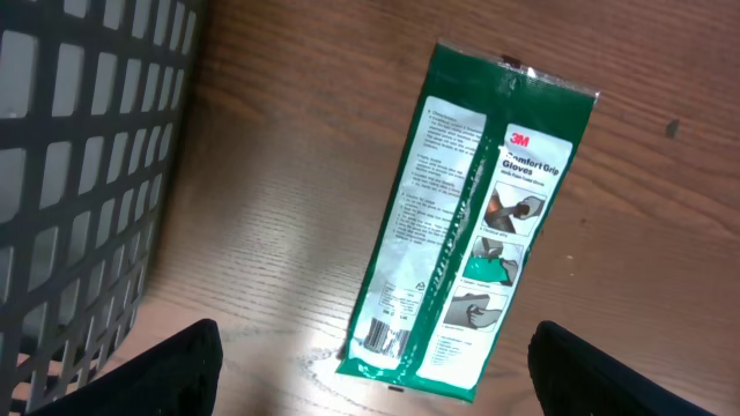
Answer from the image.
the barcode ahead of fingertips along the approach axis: 182mm
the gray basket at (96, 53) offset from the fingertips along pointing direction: 88mm
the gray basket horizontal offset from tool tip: Left 109mm
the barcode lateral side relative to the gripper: Right
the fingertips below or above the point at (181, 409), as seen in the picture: Above
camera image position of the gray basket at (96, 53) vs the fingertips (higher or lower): Higher
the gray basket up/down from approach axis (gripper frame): Up 62mm
